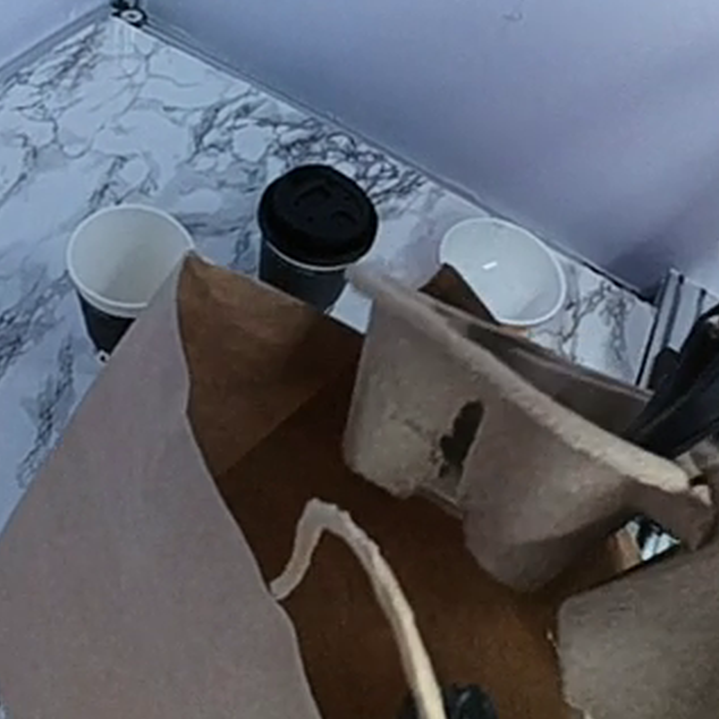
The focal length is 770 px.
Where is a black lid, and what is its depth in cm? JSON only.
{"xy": [318, 216], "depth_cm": 53.9}
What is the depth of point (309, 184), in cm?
55.4
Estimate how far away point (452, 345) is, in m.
0.152
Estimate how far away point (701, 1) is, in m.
0.621
